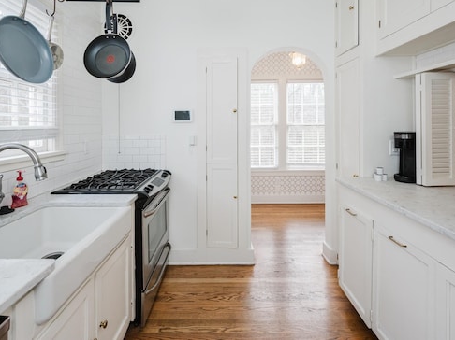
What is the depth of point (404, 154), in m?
1.907
